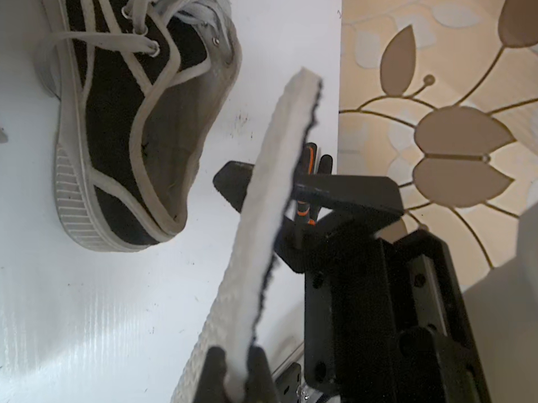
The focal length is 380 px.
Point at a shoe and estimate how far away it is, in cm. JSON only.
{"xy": [138, 59], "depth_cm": 19.5}
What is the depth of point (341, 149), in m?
0.699
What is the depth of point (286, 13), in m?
0.466
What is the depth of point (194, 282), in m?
0.348
